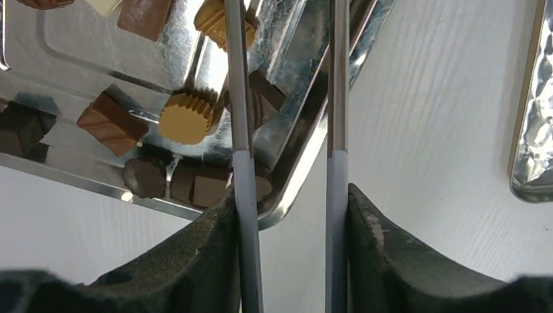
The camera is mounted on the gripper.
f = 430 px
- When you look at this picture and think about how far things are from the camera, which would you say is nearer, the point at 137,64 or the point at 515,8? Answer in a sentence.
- The point at 515,8 is nearer.
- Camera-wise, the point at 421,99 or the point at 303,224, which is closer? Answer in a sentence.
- The point at 421,99 is closer.
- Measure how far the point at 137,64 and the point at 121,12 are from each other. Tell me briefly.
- Estimated: 3.8 centimeters.
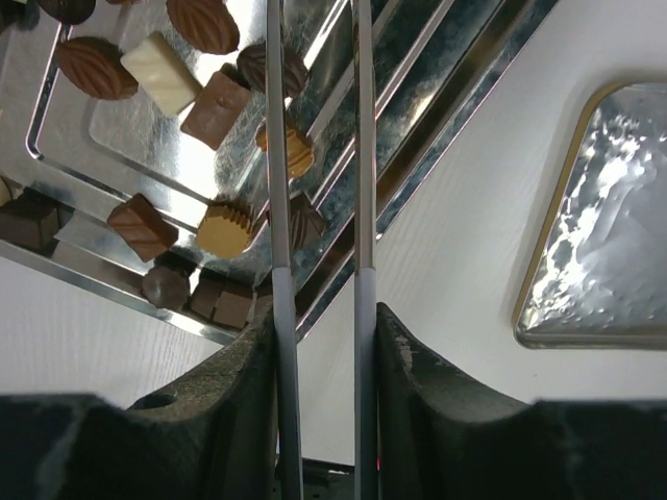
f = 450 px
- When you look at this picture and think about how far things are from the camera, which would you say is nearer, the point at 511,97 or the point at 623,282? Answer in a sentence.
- The point at 511,97 is nearer.
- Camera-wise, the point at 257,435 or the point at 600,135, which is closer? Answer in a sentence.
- The point at 257,435 is closer.
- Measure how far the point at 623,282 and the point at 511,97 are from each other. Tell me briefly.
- Estimated: 16.1 centimeters.
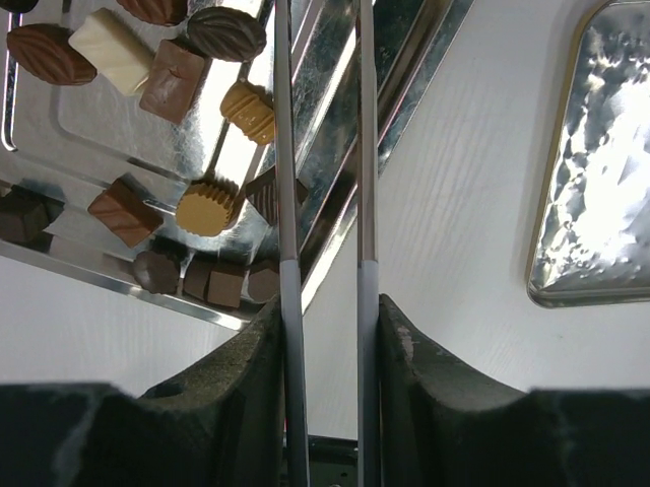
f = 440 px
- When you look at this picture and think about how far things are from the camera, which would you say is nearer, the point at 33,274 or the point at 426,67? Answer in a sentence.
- The point at 426,67 is nearer.
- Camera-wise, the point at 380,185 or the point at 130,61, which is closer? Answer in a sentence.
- The point at 130,61 is closer.
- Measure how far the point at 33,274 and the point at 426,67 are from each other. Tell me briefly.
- Estimated: 27.5 centimeters.
